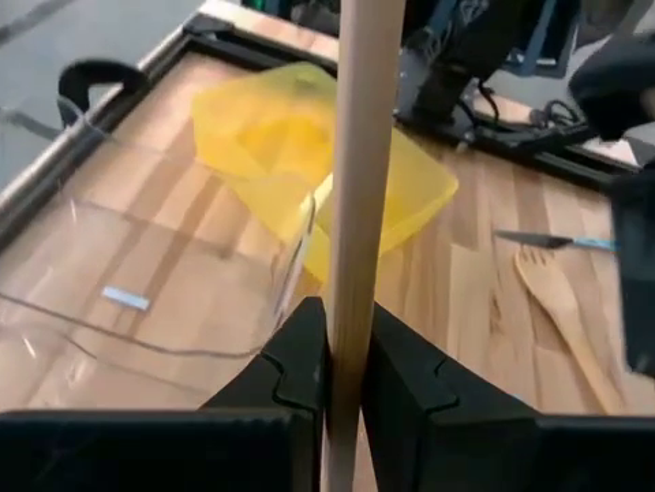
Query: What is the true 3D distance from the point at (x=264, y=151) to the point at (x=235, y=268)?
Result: around 17.6cm
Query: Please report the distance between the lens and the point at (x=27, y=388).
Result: around 30.5cm
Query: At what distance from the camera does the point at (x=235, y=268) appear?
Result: around 42.4cm
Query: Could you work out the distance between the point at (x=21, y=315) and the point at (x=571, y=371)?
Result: around 51.0cm
